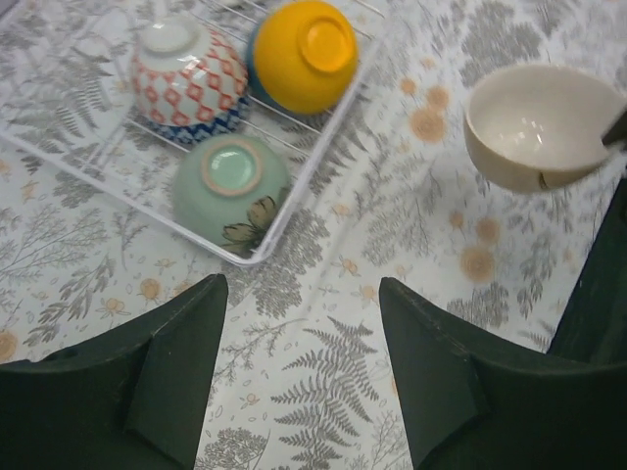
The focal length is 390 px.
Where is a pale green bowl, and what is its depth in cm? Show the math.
Location: (231, 181)
Opposite edges: (202, 236), (256, 139)
Span in pixels = sqrt((256 - 202)^2 + (236 - 139)^2) = 111 px
Physical span ≈ 10.1 cm
Distance = focal length * physical span / span in pixels = 390 * 10.1 / 111 = 35.5 cm
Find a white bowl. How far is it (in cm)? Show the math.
Location: (188, 72)
Opposite edges: (133, 87), (245, 68)
Span in pixels = sqrt((245 - 133)^2 + (87 - 68)^2) = 114 px
Physical span ≈ 10.8 cm
Distance = focal length * physical span / span in pixels = 390 * 10.8 / 114 = 36.9 cm
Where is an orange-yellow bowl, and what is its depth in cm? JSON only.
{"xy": [306, 54], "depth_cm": 35.1}
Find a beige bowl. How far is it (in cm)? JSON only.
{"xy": [536, 119], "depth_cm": 33.5}
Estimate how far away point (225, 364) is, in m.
0.372
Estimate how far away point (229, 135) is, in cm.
35.3
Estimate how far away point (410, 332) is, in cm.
10.9
